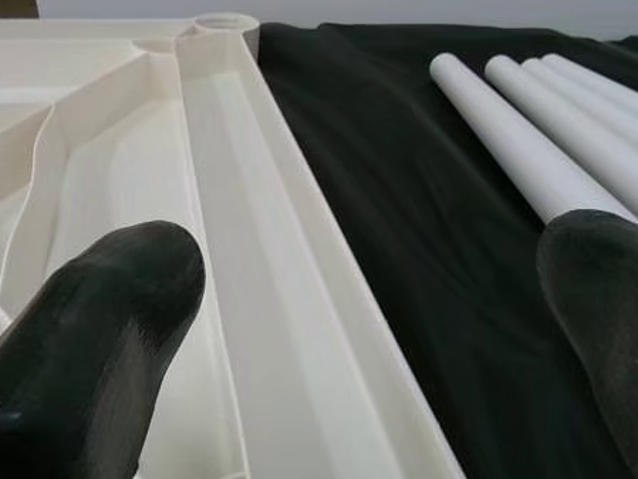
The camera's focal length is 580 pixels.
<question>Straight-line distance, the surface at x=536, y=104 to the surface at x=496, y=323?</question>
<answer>25.7 centimeters</answer>
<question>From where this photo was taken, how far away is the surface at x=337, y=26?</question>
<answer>56.3 centimeters</answer>
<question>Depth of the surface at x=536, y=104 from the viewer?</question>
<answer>42.3 centimeters</answer>
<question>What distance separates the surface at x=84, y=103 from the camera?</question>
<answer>35.0 centimeters</answer>
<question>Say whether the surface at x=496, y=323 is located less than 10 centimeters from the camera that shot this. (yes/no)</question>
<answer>no</answer>
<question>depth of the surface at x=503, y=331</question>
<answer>22.0 centimeters</answer>
